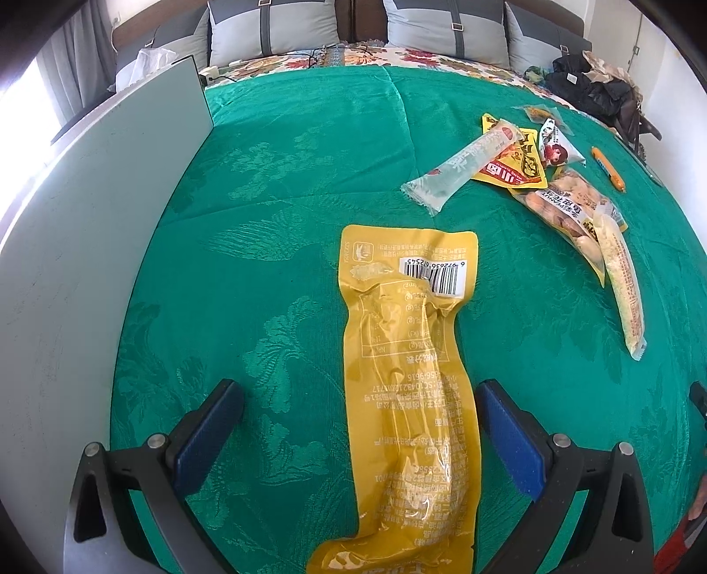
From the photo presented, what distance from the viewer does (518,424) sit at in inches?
2.91

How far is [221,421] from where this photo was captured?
89mm

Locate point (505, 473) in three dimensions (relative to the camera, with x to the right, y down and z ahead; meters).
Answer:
(0.067, 0.077, 0.092)

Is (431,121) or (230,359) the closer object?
(230,359)

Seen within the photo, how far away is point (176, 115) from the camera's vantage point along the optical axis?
0.520ft

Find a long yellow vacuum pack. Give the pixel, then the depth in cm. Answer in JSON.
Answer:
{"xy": [411, 380], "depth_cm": 9.3}

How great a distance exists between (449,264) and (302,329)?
0.243ft

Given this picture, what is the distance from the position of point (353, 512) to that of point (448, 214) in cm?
17.0

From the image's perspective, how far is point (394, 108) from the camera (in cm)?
23.7

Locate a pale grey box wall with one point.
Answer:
(102,230)

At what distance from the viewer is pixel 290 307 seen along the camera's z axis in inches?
5.18

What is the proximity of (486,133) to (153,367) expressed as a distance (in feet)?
0.908

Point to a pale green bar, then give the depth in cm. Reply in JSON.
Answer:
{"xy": [460, 170], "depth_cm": 15.7}

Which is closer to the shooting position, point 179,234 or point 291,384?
point 291,384

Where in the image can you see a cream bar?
(623, 287)

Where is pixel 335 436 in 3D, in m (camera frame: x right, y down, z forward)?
(-0.009, 0.056, 0.104)

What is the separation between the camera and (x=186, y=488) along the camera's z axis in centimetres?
5.6

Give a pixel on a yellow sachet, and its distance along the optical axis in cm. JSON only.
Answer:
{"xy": [522, 166], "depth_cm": 17.4}

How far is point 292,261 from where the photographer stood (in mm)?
143

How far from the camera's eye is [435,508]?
0.229ft

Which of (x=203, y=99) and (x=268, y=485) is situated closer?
(x=268, y=485)

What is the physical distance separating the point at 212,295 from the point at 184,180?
138mm

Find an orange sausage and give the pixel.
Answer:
(609, 169)
